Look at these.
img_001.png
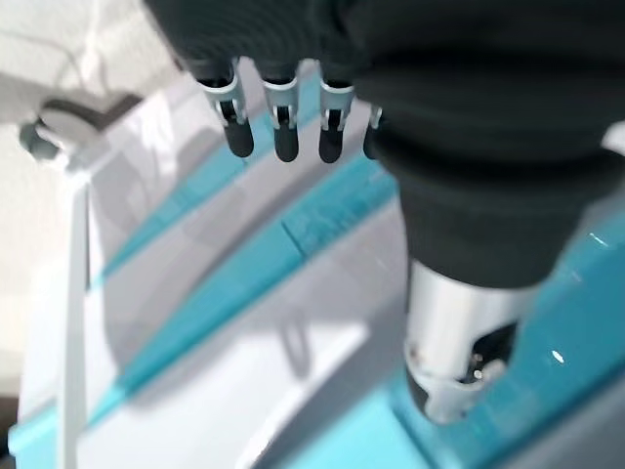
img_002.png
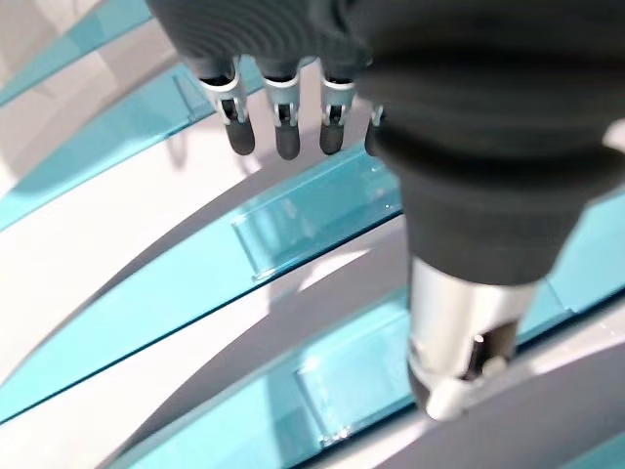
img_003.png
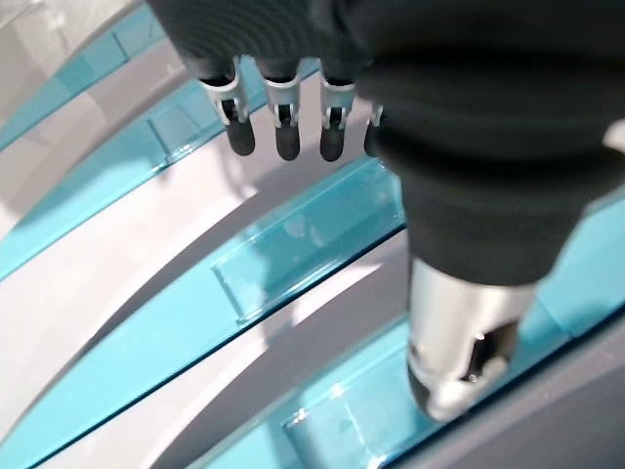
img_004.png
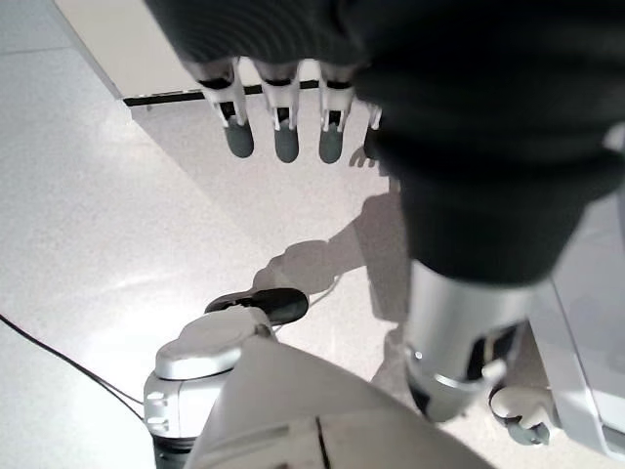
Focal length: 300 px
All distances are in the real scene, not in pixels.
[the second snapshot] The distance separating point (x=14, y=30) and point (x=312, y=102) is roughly 36.0 cm.
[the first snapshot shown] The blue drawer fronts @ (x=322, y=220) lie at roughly 21.8 cm from the camera.
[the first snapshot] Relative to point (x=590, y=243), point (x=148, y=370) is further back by 9.3 cm.
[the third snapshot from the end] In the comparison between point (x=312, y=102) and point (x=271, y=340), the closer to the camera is point (x=271, y=340).
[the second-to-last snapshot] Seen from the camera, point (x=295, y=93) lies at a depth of 13.4 cm.
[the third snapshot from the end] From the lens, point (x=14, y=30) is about 31.8 cm away.
